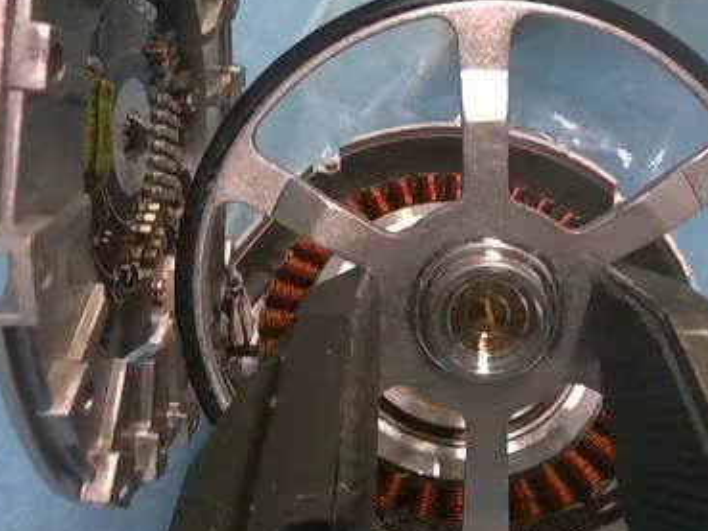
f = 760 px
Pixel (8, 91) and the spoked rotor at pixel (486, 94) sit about 5.2 cm from each other.
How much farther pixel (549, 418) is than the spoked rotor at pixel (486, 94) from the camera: 2.8 cm.
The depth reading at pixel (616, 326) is 8.3 cm.
